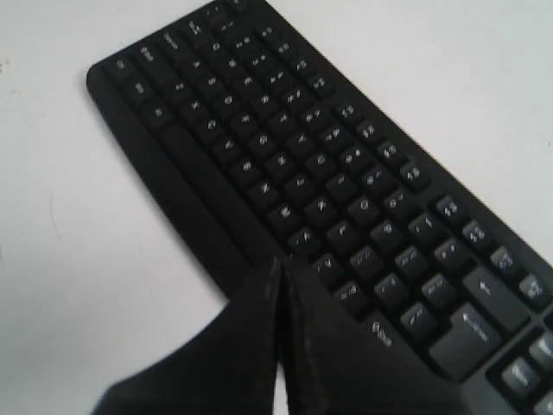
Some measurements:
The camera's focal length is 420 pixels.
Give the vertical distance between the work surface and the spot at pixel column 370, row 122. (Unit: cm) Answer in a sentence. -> It's 2.0 centimetres up.
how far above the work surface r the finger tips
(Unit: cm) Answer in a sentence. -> I'd estimate 12.1 centimetres.
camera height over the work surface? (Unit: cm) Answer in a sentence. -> The camera is at 24.4 centimetres.
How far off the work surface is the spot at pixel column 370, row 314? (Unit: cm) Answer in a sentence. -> It's 2.1 centimetres up.
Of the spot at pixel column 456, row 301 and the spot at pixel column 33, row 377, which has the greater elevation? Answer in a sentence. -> The spot at pixel column 456, row 301 is higher.
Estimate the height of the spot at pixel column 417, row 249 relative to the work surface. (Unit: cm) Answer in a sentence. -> It's 2.2 centimetres up.
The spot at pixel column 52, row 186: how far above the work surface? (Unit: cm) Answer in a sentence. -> It's 0.0 centimetres up.
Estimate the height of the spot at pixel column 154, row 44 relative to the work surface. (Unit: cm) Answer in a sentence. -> It's 1.6 centimetres up.
